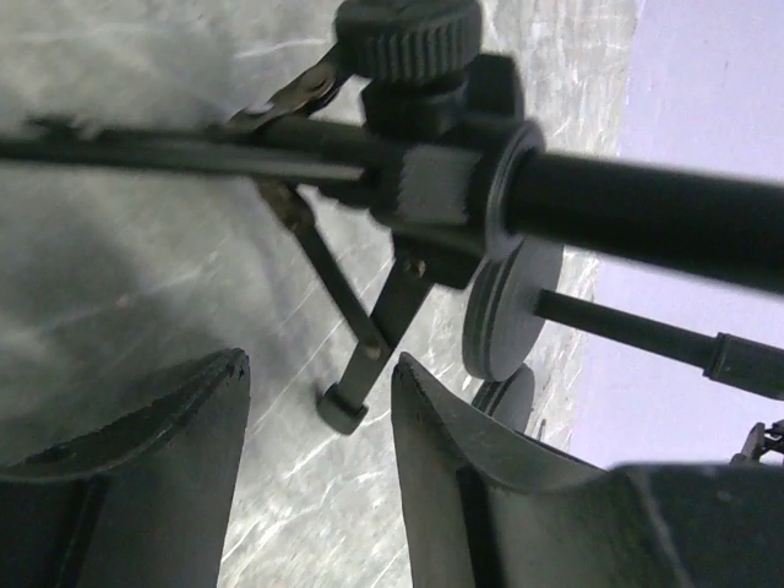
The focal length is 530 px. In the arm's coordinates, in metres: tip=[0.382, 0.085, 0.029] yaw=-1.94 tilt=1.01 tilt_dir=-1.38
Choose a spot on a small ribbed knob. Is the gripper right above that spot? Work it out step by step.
Small ribbed knob: at (407, 39)
Spot straight below the gripper: (269, 339)
Error right in the picture ≈ -0.029 m, ignoring height (the point only appears right of the landing spot because of the viewpoint)
Error up in the picture ≈ 0.080 m
Picture right, in the arm's axes = (cos(yaw), sin(yaw)) = (cos(-1.94), sin(-1.94)) = (-0.361, -0.933)
Picture up, in the arm's axes = (-sin(yaw), cos(yaw)) = (0.933, -0.361)
Move = error right * picture right + error up * picture up = -0.029 * (-0.361, -0.933) + 0.080 * (0.933, -0.361) = (0.085, -0.002) m
Target = tip + move = (0.382, 0.085) + (0.085, -0.002) = (0.467, 0.083) m
Distance to move = sqrt(0.085^2 + (-0.002)^2) = 0.085 m
Lined up (within 0.02 m)? 0.085 >= 0.02, so no
